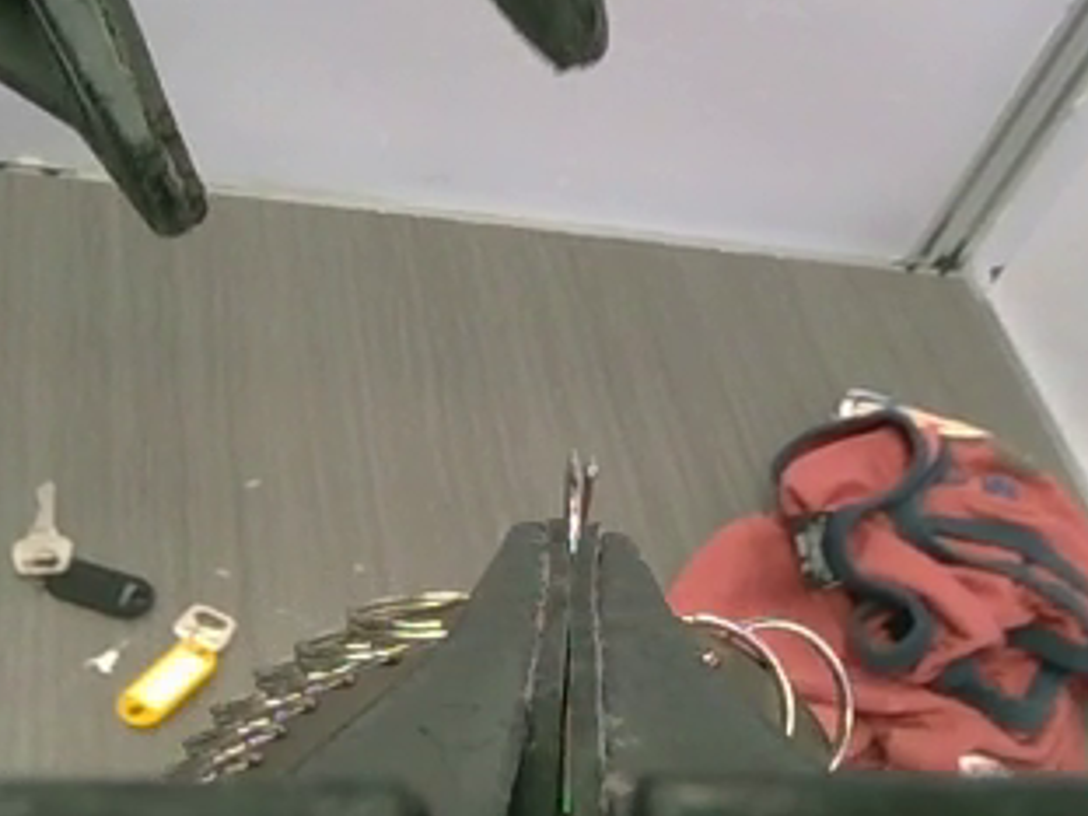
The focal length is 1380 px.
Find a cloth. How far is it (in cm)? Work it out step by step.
Position in the image: (970, 597)
Edge pixels: (776, 464), (1083, 740)
Apparent size = √((1083 − 776)² + (740 − 464)²) = 413 px
Physical size ≈ 21.7 cm
Distance from the camera = focal length × physical size ÷ apparent size = 1380 × 21.7 ÷ 413 = 72.5 cm
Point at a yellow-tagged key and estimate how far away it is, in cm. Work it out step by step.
Position in the image: (183, 667)
Edge pixels: (134, 728), (220, 613)
Apparent size = √((220 − 134)² + (728 − 613)²) = 144 px
Physical size ≈ 6.4 cm
Distance from the camera = focal length × physical size ÷ apparent size = 1380 × 6.4 ÷ 144 = 61.3 cm
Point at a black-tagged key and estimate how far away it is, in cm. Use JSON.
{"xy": [92, 586], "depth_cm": 60.7}
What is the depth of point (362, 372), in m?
0.756
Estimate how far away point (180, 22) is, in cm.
79.6
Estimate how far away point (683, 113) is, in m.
0.922
